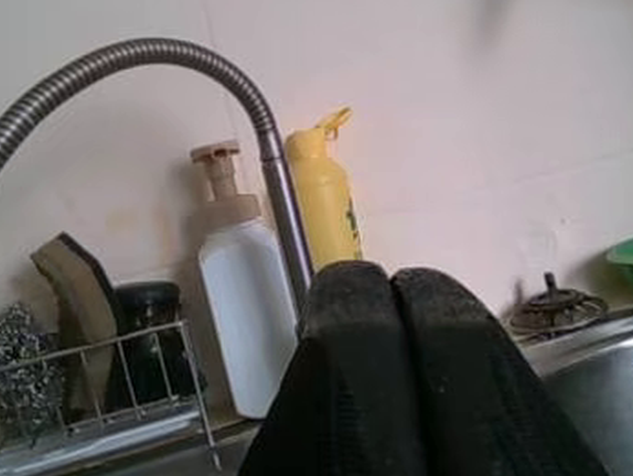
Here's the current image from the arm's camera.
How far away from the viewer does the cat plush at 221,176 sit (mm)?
not visible

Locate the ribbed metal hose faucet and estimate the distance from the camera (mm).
44,97, 353mm

